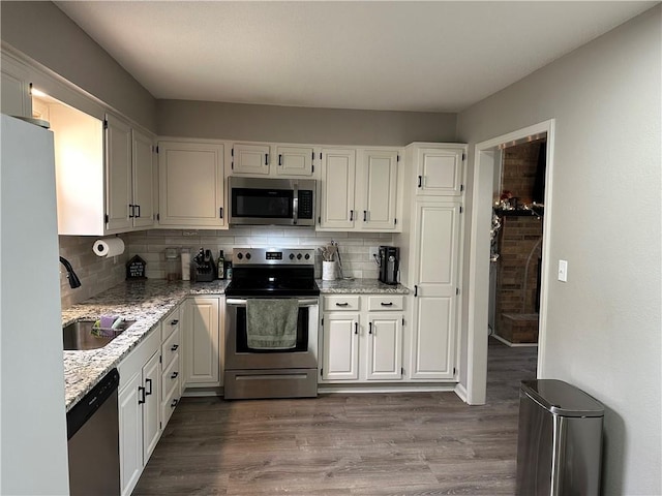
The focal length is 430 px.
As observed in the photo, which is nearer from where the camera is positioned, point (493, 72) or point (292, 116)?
point (493, 72)

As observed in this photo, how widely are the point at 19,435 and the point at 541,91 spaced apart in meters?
2.85

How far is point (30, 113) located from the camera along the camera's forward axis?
1719mm

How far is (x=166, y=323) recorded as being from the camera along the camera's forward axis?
279cm

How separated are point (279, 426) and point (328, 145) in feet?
7.58

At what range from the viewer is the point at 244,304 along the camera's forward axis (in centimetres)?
340

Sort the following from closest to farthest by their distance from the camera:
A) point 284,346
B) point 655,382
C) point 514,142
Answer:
point 655,382 → point 514,142 → point 284,346

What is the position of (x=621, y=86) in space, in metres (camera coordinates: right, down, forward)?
(1.30, -0.73, 1.93)

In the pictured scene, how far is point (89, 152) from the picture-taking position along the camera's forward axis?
7.91 feet

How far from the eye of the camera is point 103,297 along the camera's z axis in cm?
303

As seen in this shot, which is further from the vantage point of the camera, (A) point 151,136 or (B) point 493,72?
(A) point 151,136

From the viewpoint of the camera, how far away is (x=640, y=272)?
1.81 meters

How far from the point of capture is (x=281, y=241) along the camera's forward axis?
398cm

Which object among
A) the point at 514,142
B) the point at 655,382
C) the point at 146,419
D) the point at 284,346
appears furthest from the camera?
the point at 284,346

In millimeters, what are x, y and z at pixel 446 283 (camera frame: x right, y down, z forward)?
(978, 302, 3641)

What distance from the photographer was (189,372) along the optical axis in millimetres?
3471

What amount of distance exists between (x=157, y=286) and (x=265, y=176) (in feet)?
4.22

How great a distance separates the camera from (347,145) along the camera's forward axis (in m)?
3.79

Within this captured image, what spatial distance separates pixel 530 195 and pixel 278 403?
13.2 feet

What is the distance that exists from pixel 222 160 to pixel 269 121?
0.53 meters

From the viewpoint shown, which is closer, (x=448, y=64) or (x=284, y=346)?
(x=448, y=64)

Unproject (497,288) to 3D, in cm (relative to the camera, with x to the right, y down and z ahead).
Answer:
(213, 53, 552)

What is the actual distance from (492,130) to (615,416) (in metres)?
2.05
